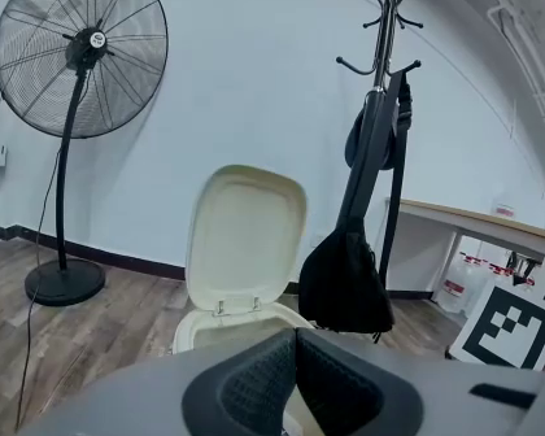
**Question:** Measure the straight-line distance from pixel (x=347, y=125) to the black bag @ (x=347, y=273). Give it in m.
**Answer:** 1.065

**Question:** Please report the distance between the lens and the black bag @ (x=347, y=273). Give it in m.
**Answer:** 0.423

**Question:** What is the depth value of the raised lid @ (x=247, y=234) (m)?
**Answer:** 0.318

**Question:** From the camera, how far is pixel (x=162, y=336) (m)?
**Answer:** 0.740

